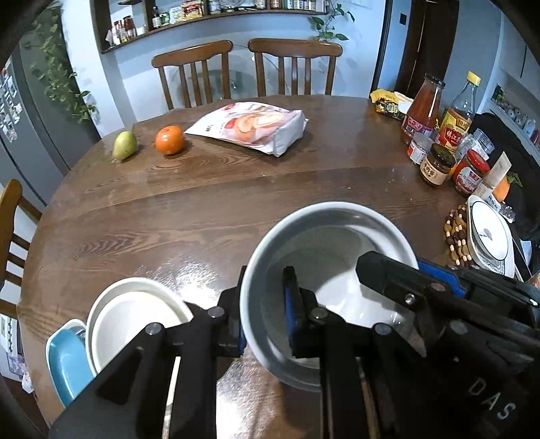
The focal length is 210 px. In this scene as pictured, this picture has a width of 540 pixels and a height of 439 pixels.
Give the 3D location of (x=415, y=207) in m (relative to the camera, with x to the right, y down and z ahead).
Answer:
(0.241, -0.022, 0.285)

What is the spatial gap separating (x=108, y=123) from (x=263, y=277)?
4.974ft

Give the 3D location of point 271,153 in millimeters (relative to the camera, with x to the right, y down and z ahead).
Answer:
(0, -109, 324)

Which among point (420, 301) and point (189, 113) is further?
point (189, 113)

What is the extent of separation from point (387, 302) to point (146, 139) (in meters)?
0.542

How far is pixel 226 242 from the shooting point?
25.5cm

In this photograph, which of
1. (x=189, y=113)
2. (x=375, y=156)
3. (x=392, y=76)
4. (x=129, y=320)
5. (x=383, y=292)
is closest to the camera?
(x=383, y=292)

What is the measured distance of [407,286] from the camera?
7.1 cm

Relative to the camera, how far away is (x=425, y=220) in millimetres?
271

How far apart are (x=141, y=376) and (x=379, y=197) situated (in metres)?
0.344

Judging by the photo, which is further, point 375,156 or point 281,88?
point 281,88

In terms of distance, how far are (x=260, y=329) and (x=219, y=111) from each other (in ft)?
1.543

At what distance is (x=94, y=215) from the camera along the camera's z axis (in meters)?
0.284

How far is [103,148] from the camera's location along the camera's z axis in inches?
16.48

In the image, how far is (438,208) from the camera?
284 mm

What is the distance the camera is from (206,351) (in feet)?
0.187

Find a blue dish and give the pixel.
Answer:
[68,358]

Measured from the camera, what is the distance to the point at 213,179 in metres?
0.319

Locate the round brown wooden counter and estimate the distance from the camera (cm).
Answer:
(168,209), 28.6 cm
